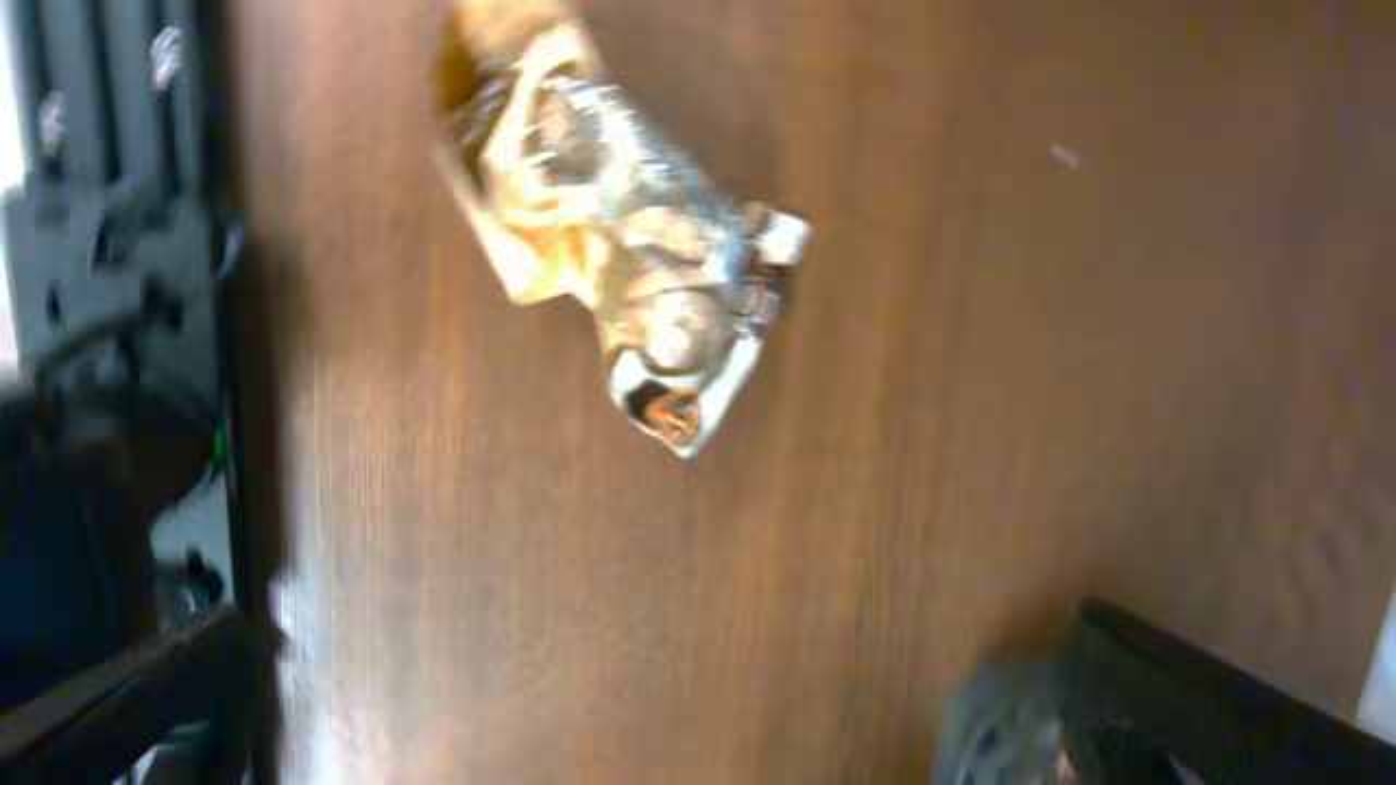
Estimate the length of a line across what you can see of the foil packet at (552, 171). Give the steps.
Actual size ~ 17.6 cm
Edges: (439, 68), (758, 358)
Size in pixels = sqrt((758 - 439)**2 + (358 - 68)**2) = 431 px
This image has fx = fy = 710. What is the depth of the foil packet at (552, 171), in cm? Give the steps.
Depth = focal length * actual size / size in pixels = 710 * 17.6 / 431 = 29.0 cm
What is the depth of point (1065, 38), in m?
0.36
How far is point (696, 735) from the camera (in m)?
0.41
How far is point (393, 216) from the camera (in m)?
0.32
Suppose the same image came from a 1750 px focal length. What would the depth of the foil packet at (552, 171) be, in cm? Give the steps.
Depth = focal length * actual size / size in pixels = 1750 * 17.6 / 431 = 71.5 cm
